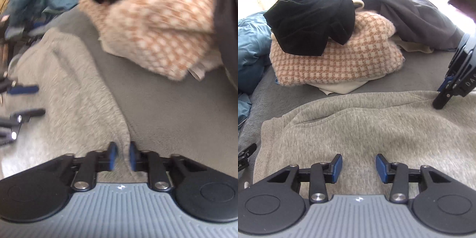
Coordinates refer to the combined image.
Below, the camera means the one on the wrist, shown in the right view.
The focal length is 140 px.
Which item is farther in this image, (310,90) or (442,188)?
(310,90)

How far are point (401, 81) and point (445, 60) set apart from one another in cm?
15.8

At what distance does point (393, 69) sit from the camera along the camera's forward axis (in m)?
0.258

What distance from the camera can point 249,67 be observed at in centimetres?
32.5

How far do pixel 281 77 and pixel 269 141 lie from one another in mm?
124

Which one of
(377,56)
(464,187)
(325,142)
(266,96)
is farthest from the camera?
(266,96)

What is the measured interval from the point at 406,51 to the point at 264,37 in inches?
19.03

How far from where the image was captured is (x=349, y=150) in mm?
158

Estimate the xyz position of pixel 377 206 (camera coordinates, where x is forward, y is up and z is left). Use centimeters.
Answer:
(5.3, -4.0, -0.9)

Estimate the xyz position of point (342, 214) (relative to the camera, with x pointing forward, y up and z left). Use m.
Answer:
(0.048, -0.041, 0.006)

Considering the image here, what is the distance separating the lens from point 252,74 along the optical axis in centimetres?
35.2

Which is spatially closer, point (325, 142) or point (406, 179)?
point (406, 179)

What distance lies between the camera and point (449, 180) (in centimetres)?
6.6

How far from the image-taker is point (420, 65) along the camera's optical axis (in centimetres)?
26.8

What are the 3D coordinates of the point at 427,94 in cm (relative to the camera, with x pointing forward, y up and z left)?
(18.4, 3.8, -10.5)

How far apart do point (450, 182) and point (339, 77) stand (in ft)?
0.745

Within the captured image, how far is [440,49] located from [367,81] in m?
0.232

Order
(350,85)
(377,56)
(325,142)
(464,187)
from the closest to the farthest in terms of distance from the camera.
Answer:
(464,187) → (325,142) → (377,56) → (350,85)

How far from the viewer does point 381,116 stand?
0.173 metres

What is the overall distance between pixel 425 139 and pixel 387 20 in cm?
21.7

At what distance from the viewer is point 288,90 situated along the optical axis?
30.7 centimetres

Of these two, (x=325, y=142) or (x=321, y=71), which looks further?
(x=321, y=71)

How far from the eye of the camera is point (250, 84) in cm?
35.7
